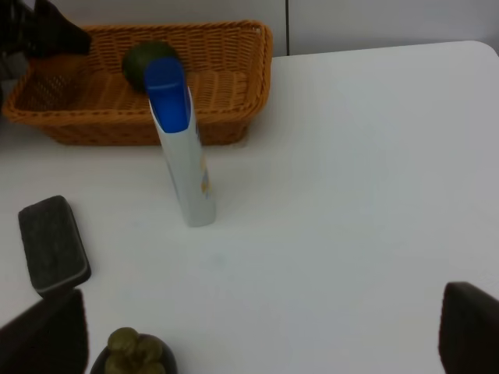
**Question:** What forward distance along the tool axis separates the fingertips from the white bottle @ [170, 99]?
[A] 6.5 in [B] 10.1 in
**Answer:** B

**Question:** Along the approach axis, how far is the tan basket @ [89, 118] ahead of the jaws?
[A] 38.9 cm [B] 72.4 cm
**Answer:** A

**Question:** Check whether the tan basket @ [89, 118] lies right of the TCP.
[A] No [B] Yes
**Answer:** A

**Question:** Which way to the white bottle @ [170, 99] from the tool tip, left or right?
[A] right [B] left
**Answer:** B

